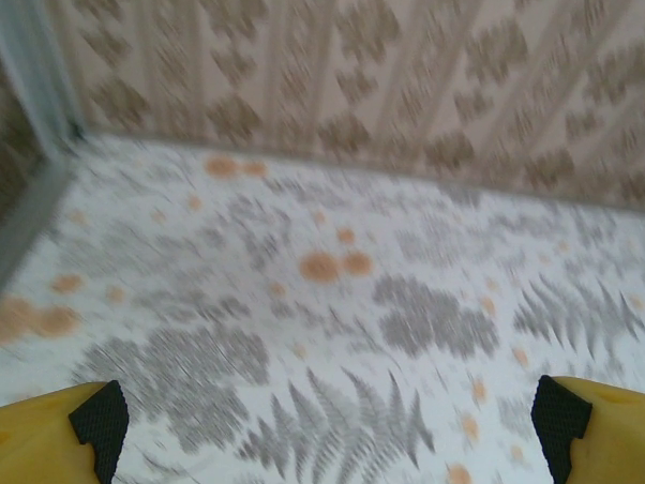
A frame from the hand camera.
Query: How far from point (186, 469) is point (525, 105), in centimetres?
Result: approx. 51.2 centimeters
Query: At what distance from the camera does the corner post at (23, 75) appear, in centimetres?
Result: approx. 45.8 centimeters
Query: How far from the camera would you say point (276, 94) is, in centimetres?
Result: approx. 50.3 centimeters
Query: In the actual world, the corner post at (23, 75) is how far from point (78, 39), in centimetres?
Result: approx. 7.3 centimeters
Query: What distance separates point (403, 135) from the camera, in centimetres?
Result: approx. 53.7 centimeters
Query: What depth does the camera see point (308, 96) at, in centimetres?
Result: approx. 50.3 centimeters
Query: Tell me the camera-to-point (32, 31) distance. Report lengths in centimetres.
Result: approx. 44.1 centimeters
